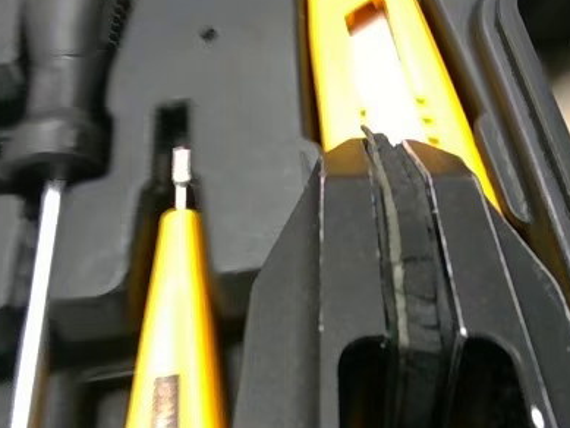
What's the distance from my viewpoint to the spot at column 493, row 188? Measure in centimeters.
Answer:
10.0 cm.
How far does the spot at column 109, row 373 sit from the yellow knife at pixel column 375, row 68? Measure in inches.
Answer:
3.1 in.
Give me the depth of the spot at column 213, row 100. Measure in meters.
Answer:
0.121 m.
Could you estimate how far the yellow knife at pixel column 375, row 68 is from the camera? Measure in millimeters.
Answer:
119 mm.
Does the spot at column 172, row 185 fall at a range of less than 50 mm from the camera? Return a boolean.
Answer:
False
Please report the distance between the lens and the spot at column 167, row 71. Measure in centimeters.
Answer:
12.7 cm.
